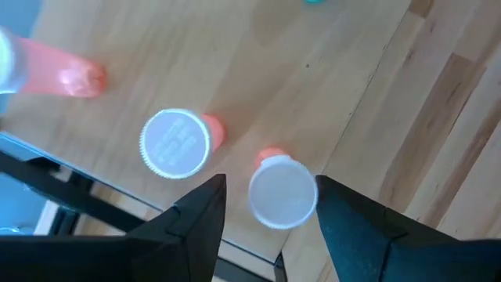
Work out how far the gripper fingertips are from the pink bottle at (41, 70).
(A) 196 mm
(B) 571 mm
(C) 334 mm
(D) 115 mm
D

Describe the move, relative to the hand, that would put the fingertips at the white cap at (282, 186).
1 mm to the right; 7 mm up; 13 mm back

